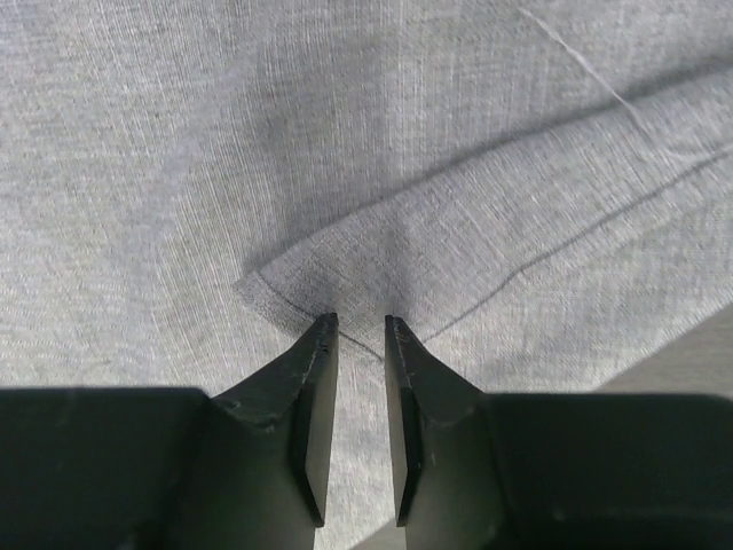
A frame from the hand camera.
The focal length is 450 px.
ok so the spot at 289,391 and the spot at 417,358, which one is further away from the camera in this shot
=> spot at 417,358
Distance of the spot at 255,187 from the lens (millimeters)? No need to be exact. Digits only.
=> 147
How far away does the spot at 273,292 sit from the point where this was shot (millimeters)? No need to be exact. Digits only.
=> 161
